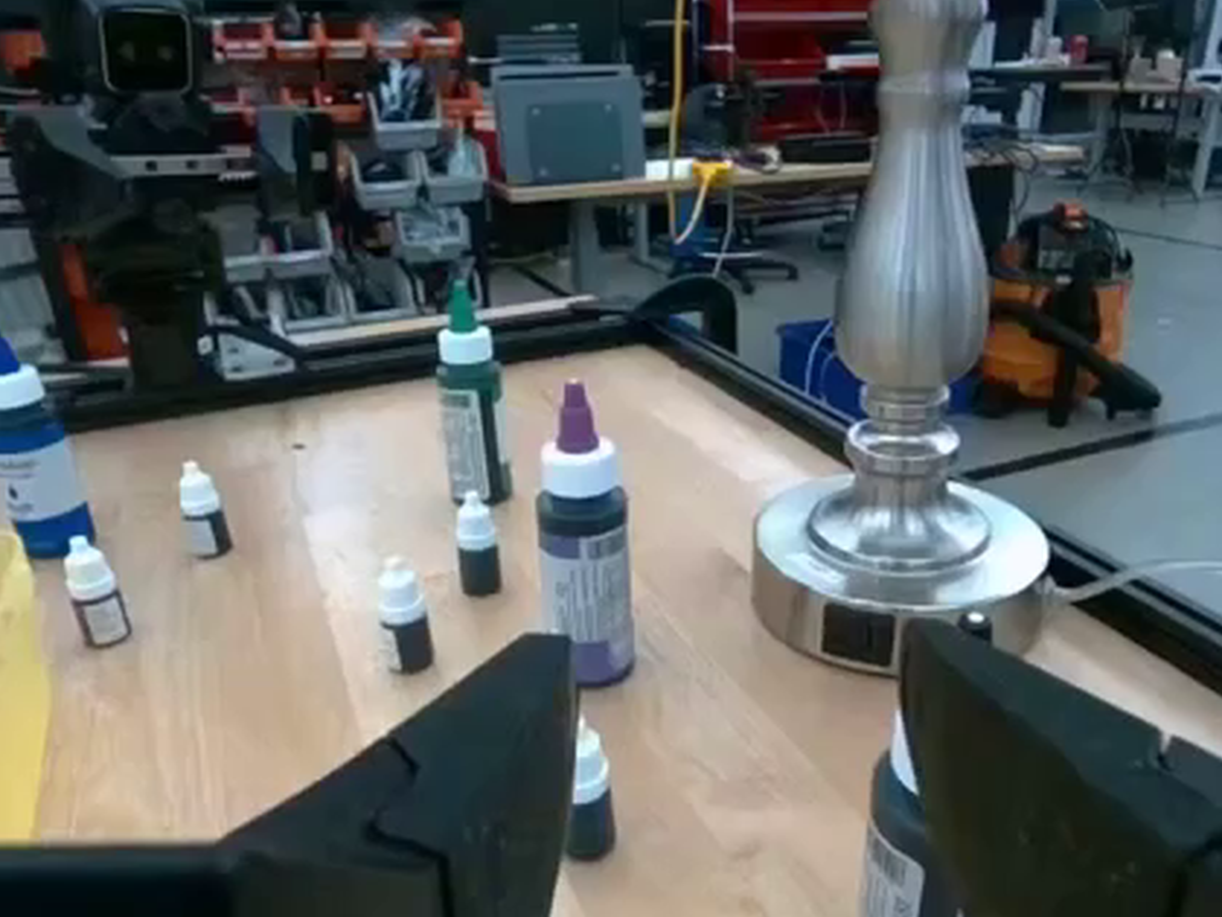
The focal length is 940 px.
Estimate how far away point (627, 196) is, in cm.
236.6
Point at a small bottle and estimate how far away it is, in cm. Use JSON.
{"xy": [100, 606], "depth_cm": 40.0}
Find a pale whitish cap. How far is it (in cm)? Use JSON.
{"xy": [402, 604], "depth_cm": 37.1}
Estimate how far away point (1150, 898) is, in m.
0.06
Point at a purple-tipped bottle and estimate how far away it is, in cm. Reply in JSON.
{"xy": [583, 499], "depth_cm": 33.9}
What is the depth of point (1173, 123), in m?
4.68
